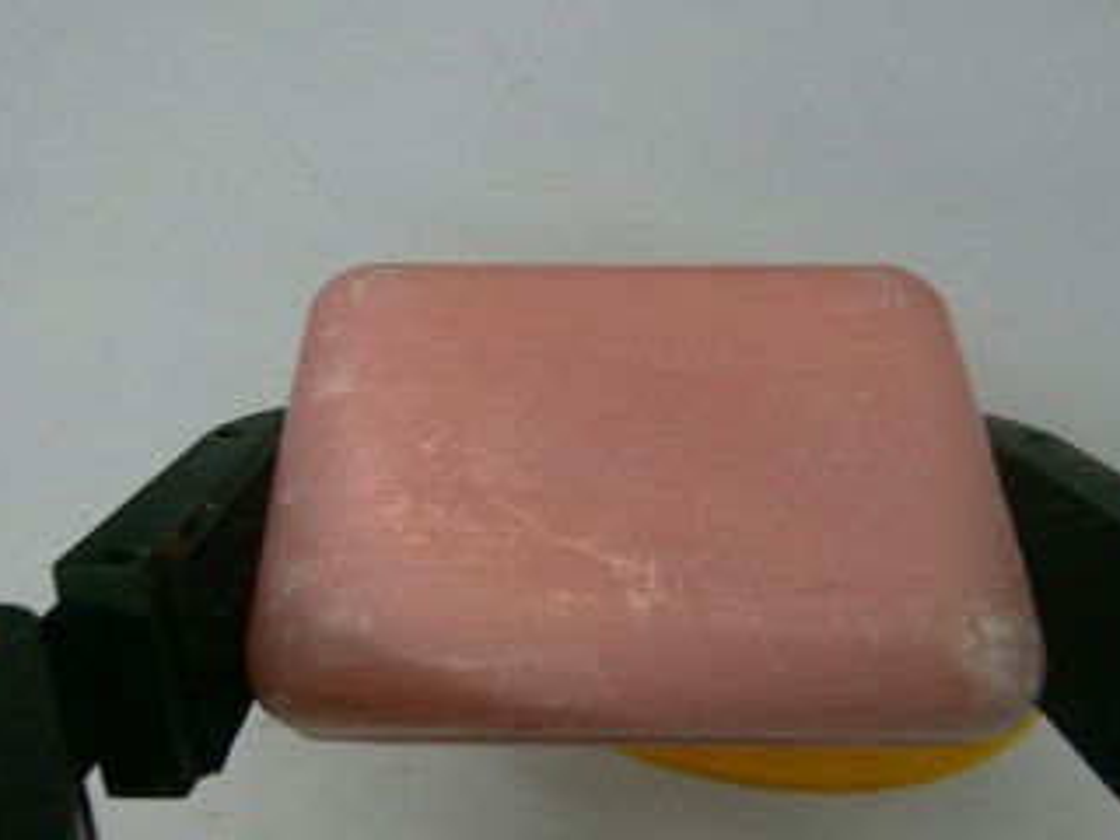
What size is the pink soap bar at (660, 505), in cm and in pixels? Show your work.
Real size ≈ 7.1 cm
Endpoints: (274, 505), (1002, 505)
Size in pixels = 1002 − 274 = 728 px
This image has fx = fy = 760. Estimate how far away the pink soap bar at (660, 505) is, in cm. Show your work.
Distance from the camera = focal length × real size / size in pixels = 760 × 7.1 / 728 = 7.4 cm
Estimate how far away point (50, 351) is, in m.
0.24
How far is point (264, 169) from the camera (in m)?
0.26
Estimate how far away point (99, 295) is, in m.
0.24
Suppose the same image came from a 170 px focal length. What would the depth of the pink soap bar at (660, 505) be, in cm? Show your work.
Distance from the camera = focal length × real size / size in pixels = 170 × 7.1 / 728 = 1.7 cm
